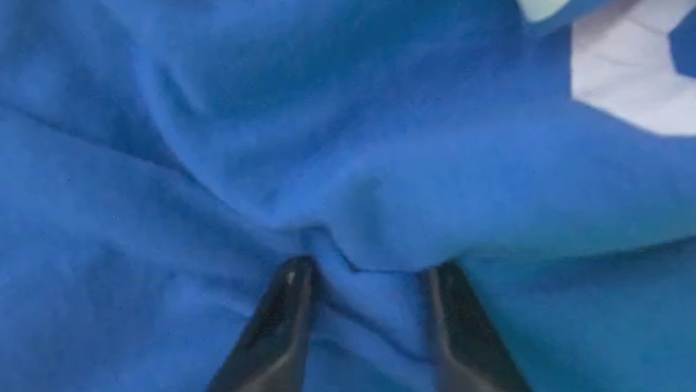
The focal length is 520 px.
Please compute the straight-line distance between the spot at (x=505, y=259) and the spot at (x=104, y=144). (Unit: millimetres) roughly 65 mm
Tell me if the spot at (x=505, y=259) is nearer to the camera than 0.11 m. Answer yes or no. yes
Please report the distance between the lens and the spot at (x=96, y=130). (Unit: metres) roughly 0.08 m
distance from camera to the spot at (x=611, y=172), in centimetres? roughly 7 cm
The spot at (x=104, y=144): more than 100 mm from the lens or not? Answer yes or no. no
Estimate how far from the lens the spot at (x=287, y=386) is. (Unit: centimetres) roughly 7 cm
